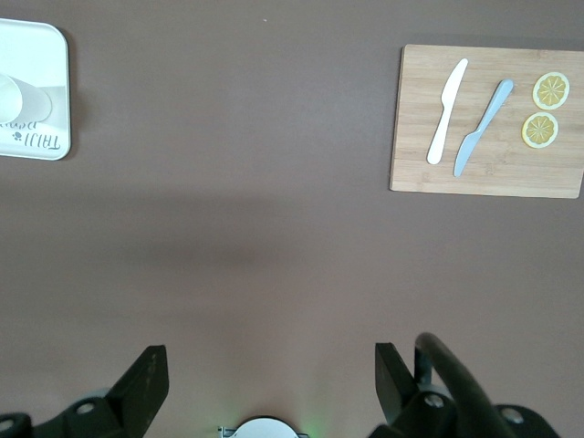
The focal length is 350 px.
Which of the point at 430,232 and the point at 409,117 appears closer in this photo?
the point at 409,117

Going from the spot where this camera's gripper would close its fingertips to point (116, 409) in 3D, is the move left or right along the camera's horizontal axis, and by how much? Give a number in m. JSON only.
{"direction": "left", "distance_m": 0.046}

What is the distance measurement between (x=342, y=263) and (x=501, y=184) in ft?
1.015

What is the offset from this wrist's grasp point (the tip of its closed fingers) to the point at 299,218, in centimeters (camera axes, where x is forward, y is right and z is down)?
(47.4, 2.1, -6.3)

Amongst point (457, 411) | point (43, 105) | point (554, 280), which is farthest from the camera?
point (554, 280)

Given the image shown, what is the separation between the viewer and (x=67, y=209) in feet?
2.096

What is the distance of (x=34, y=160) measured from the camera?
0.622 metres

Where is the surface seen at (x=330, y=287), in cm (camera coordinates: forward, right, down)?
(66.4, 6.9, 12.7)

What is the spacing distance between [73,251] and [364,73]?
614mm

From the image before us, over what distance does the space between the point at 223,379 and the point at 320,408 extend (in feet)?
0.682

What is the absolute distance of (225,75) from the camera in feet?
1.938

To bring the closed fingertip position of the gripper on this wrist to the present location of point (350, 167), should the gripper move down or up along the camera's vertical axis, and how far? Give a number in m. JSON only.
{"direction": "up", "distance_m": 0.153}

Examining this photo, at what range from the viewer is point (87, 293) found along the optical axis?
0.671 meters

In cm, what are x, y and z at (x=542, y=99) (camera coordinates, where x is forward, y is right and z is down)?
(58.2, 41.4, -20.1)

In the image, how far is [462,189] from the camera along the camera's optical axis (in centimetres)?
61.3

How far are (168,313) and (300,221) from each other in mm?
312

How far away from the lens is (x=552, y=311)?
668 mm

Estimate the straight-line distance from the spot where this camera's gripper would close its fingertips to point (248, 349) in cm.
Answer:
56.7

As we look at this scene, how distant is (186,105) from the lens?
0.601m

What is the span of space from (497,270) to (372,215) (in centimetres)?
26.0

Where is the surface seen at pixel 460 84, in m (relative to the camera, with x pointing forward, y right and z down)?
(0.579, 0.275, -0.225)

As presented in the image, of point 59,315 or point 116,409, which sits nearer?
point 116,409

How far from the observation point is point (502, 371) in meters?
0.696

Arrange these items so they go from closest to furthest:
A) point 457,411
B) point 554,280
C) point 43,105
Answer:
1. point 457,411
2. point 43,105
3. point 554,280

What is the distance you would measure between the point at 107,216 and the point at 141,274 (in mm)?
123

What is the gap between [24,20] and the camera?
575mm
